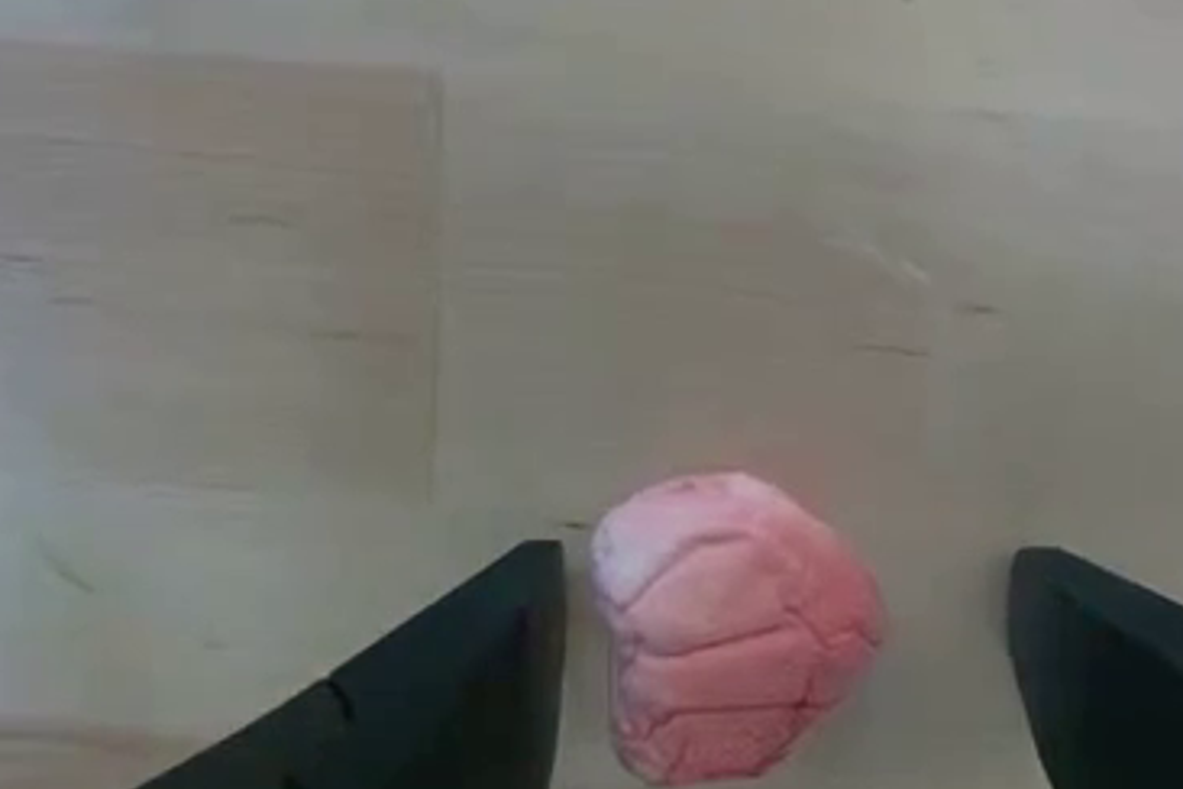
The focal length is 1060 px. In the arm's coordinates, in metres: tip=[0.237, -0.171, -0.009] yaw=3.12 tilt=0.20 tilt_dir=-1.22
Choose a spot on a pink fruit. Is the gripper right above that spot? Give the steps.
Pink fruit: pixel (738, 593)
Where the gripper would land: (817, 591)
Error right in the picture ≈ -0.007 m
Error up in the picture ≈ 0.003 m
Picture right, in the arm's axes = (cos(yaw), sin(yaw)) = (cos(3.12), sin(3.12)) = (-1.000, 0.022)
Picture up, in the arm's axes = (-sin(yaw), cos(yaw)) = (-0.022, -1.000)
Move = error right × picture right + error up × picture up = -0.007 × (-1.000, 0.022) + 0.003 × (-0.022, -1.000) = (0.007, -0.003) m
Goal = tip + move = (0.237, -0.171) + (0.007, -0.003) = (0.244, -0.174) m
Distance to move = √(0.007² + (-0.003)²) = 0.008 m
Lined up (within 0.02 m)? 0.008 < 0.02, so yes
